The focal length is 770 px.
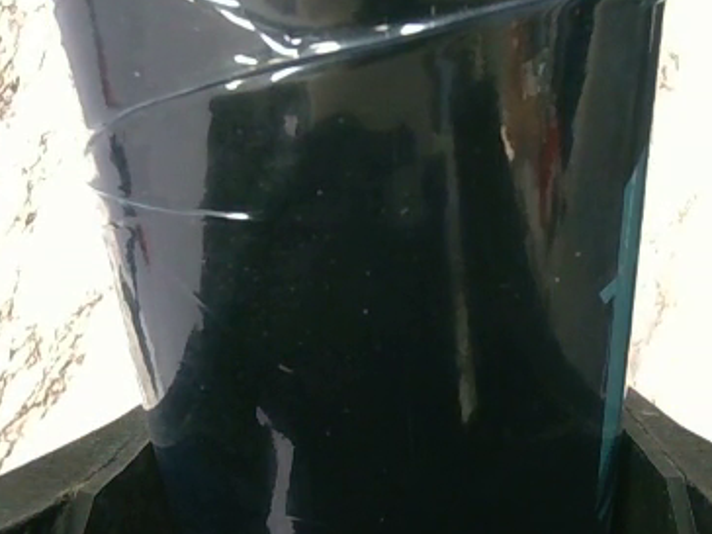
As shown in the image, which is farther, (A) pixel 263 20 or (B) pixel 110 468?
(B) pixel 110 468

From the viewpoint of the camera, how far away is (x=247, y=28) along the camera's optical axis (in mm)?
72

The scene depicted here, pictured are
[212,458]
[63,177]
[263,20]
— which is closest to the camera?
[263,20]

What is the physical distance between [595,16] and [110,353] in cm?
33.2

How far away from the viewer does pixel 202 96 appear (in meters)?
0.076

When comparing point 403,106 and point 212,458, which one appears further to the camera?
point 212,458

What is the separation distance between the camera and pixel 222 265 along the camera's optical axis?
0.272ft

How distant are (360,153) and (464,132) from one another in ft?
0.034

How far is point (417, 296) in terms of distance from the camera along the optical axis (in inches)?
3.18

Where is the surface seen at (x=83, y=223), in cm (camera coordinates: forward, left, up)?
(39.0, 13.2, 2.1)

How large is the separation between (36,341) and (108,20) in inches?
13.41

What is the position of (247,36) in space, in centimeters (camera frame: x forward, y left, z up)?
(7.3, 1.0, 2.1)

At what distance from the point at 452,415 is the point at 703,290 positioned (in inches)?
9.06

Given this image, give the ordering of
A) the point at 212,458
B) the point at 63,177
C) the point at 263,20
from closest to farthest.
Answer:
the point at 263,20, the point at 212,458, the point at 63,177

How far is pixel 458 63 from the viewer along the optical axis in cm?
7.2

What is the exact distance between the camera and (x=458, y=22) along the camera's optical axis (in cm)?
7.1

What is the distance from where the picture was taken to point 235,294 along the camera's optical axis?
0.084m

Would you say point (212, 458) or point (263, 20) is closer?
point (263, 20)

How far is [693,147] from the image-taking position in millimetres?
293

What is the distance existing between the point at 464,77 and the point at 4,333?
37.2 cm

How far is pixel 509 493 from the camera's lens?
9.2 centimetres

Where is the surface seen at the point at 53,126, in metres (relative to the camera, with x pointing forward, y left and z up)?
(0.408, 0.152, 0.071)

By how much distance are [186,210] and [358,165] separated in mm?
19
